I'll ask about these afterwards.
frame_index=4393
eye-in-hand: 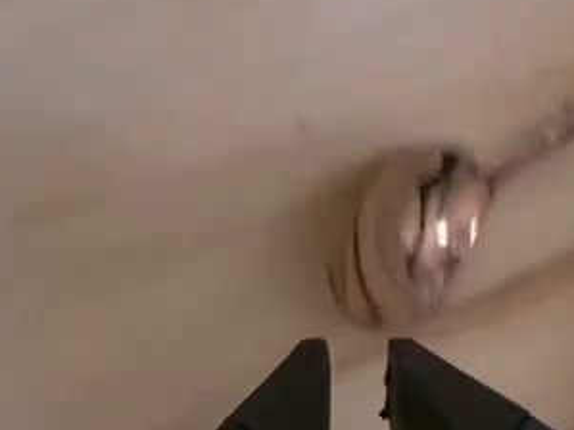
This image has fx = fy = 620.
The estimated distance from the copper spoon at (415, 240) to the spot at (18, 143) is 73 mm.
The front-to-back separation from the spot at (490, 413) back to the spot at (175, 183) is 46 mm.
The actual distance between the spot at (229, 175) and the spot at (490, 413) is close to 68 mm.
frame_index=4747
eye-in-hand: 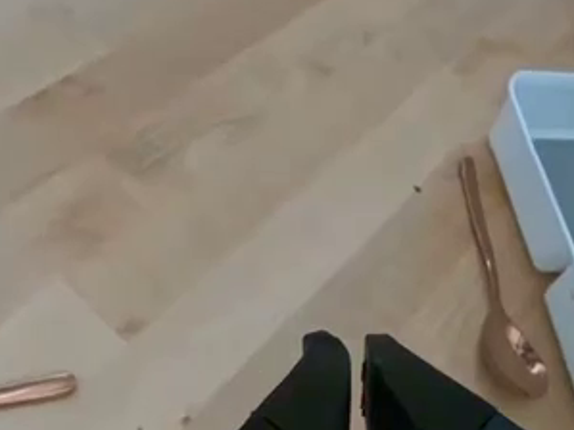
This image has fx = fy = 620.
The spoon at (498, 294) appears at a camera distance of 365 mm.
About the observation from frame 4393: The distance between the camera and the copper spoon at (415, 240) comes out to 119 mm.
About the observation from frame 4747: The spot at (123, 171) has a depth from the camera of 342 mm.
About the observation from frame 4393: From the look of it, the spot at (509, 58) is 148 mm from the camera.
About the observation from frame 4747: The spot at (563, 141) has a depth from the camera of 436 mm.
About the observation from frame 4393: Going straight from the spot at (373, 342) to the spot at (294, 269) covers 26 mm.
